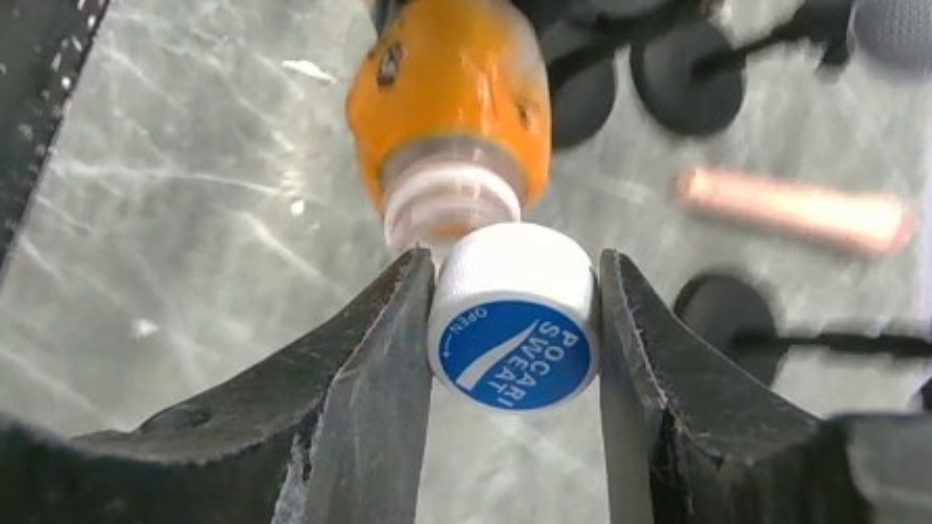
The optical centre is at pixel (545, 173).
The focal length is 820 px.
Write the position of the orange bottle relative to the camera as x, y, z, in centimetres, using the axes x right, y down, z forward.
-2.2, -1.7, 19.2
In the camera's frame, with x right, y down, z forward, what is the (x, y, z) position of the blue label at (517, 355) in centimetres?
-0.4, 3.0, 13.6
